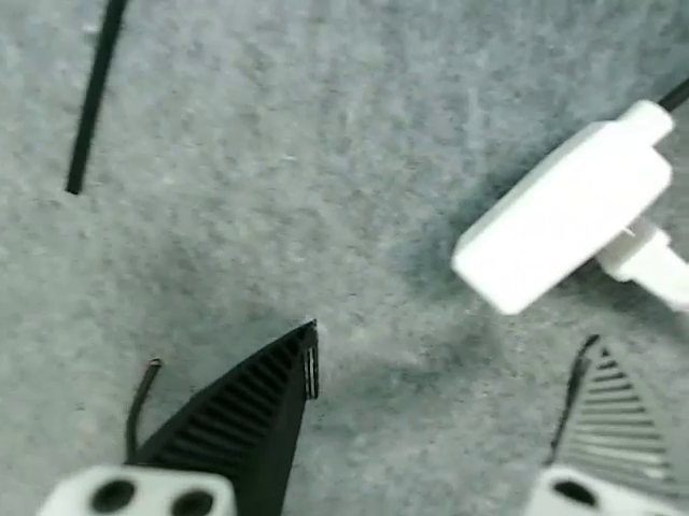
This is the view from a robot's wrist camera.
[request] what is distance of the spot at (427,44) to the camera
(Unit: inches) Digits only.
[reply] 5
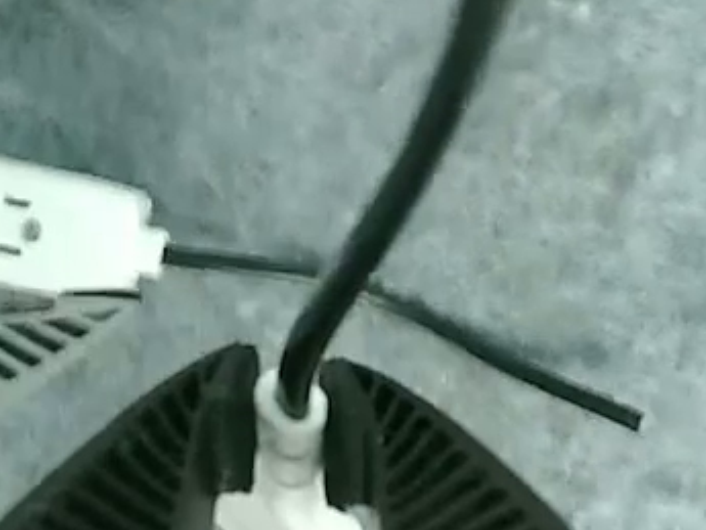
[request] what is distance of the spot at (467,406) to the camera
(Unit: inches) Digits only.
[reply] 10
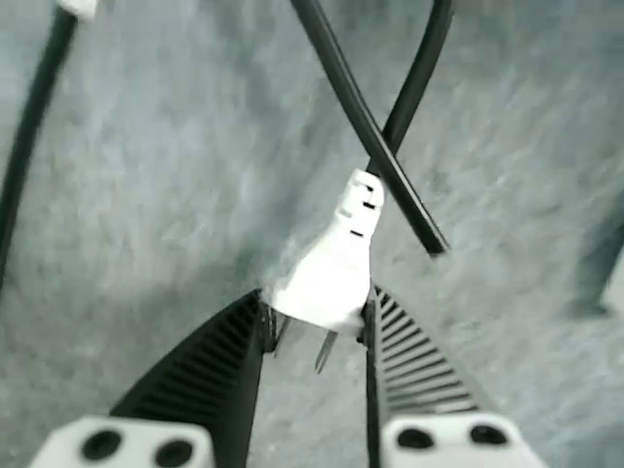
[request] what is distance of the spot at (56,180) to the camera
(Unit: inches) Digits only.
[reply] 5
